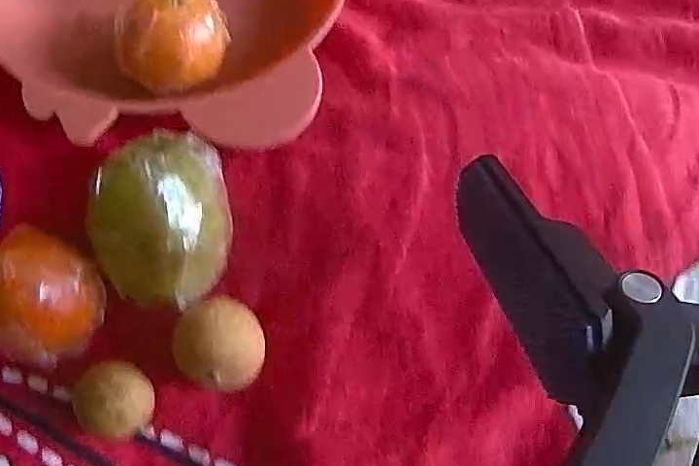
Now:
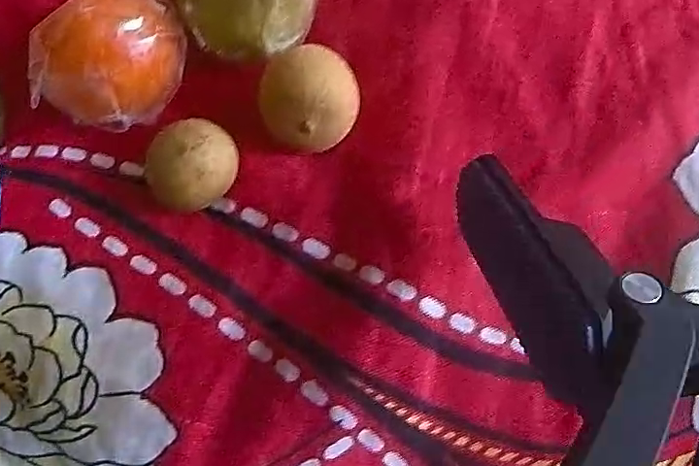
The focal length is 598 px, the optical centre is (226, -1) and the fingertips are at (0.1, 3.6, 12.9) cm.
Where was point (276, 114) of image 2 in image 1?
[187, 361]
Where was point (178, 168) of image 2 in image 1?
[99, 412]
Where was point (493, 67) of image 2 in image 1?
[397, 316]
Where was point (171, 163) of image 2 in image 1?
[93, 407]
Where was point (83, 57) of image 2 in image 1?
[10, 314]
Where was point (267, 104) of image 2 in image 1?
[179, 352]
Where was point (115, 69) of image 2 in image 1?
[38, 323]
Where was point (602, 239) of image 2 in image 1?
out of view
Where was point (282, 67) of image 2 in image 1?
[193, 323]
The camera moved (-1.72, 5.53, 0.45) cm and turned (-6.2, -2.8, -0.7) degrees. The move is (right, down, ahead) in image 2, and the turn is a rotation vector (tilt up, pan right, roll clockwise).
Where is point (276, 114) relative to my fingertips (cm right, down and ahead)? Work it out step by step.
In image 1: (187, 361)
Lens distortion: too large to triangulate
Estimated depth: about 14.7 cm
Right of the camera = (x - centre x) * depth / focal length = (276 - 226) * 14.7 / 598 = 1.2 cm
Down from the camera = (y - centre y) * depth / focal length = (114 - (-1)) * 14.7 / 598 = 2.8 cm
From the fingertips = (right, down, depth) - fingertips = (1.2, 2.8, 14.7) - (0.1, 3.6, 12.9) = (1.1, -0.8, 1.8) cm
Between the fingers? no
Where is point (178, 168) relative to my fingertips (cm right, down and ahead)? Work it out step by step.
In image 1: (99, 412)
Lens distortion: too large to triangulate
Estimated depth: about 14.0 cm
Right of the camera: about -1.2 cm
Down from the camera: about 4.1 cm
From the fingertips = (right, down, depth) - fingertips = (-1.2, 4.1, 14.0) - (0.1, 3.6, 12.9) = (-1.3, 0.5, 1.1) cm
Between the fingers? maybe
